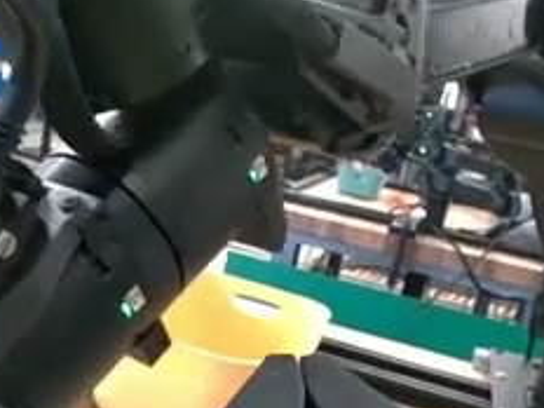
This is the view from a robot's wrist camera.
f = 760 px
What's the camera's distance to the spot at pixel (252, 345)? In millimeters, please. 671 millimeters
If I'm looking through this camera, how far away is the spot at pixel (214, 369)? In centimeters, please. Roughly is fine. 51 centimeters
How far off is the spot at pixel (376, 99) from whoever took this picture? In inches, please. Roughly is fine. 10 inches
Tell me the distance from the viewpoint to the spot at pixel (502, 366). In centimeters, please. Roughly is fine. 79 centimeters
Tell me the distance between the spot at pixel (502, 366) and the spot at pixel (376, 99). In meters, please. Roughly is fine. 0.60 meters
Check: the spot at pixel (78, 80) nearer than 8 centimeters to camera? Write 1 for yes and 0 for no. 0
